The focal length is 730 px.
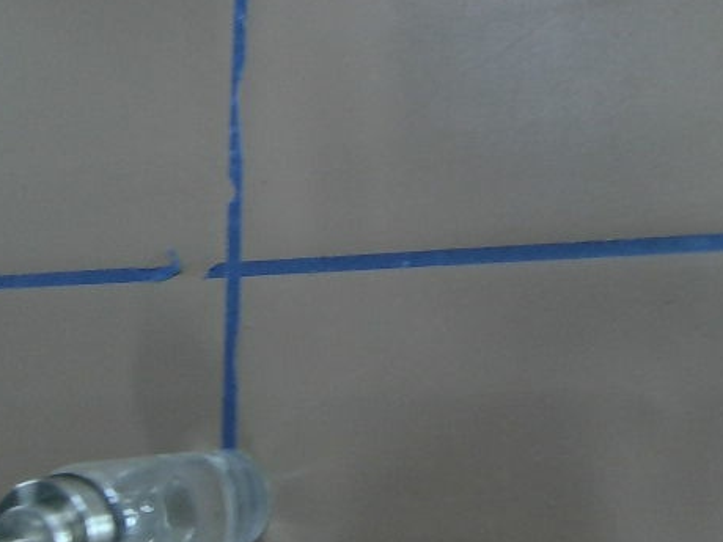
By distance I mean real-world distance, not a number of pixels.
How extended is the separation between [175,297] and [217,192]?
7.5 centimetres

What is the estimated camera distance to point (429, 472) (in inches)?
16.60

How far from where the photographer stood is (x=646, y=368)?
40.2cm

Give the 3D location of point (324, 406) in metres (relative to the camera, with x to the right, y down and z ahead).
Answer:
(-0.022, 0.082, 0.443)

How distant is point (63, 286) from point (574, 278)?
33.7 centimetres

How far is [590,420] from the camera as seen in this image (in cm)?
40.5

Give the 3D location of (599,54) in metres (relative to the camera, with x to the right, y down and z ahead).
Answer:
(0.145, -0.132, 0.435)

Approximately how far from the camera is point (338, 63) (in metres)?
0.478

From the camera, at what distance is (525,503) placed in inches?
15.99

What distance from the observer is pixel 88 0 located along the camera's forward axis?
0.536m

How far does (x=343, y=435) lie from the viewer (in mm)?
438

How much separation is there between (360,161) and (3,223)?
0.860 feet

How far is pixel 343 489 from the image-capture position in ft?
1.419

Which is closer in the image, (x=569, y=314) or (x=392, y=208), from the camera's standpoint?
(x=569, y=314)

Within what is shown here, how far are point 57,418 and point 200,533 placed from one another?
171 millimetres

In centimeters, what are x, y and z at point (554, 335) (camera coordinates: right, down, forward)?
(11.1, 3.7, 41.6)

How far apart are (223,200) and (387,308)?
5.25 inches

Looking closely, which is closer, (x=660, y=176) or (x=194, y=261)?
(x=660, y=176)

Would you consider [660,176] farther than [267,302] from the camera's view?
No

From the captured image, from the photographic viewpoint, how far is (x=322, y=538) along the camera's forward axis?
431 mm

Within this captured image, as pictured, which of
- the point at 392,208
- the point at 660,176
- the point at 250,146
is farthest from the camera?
the point at 250,146

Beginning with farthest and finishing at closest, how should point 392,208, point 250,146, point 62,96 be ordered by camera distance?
point 62,96, point 250,146, point 392,208

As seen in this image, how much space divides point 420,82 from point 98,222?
239mm
